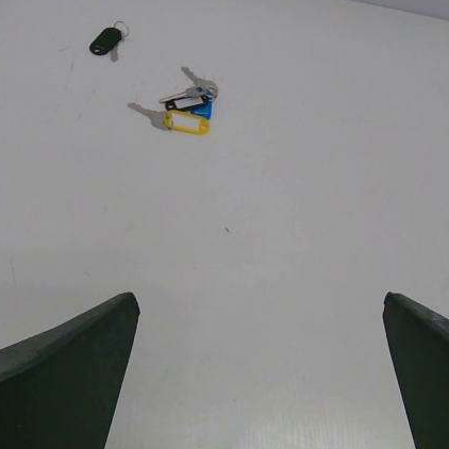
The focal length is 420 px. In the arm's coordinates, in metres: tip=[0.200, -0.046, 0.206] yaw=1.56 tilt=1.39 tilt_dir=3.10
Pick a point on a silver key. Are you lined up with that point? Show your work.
Silver key: at (156, 117)
Going straight down, the gripper lands at: (217, 397)
Gap right in the image ≈ -0.080 m
Gap up in the image ≈ 0.281 m
Image right, in the arm's axes = (cos(yaw), sin(yaw)) = (cos(1.56), sin(1.56)) = (0.011, 1.000)
Image up, in the arm's axes = (-sin(yaw), cos(yaw)) = (-1.000, 0.011)
Move = gap right × image right + gap up × image up = -0.080 × (0.011, 1.000) + 0.281 × (-1.000, 0.011) = (-0.282, -0.077) m
Goal = tip + move = (0.200, -0.046) + (-0.282, -0.077) = (-0.082, -0.123) m
Distance to move = √((-0.282)² + (-0.077)²) = 0.292 m
Lined up (within 0.02 m)? 0.292 ≥ 0.02, so no
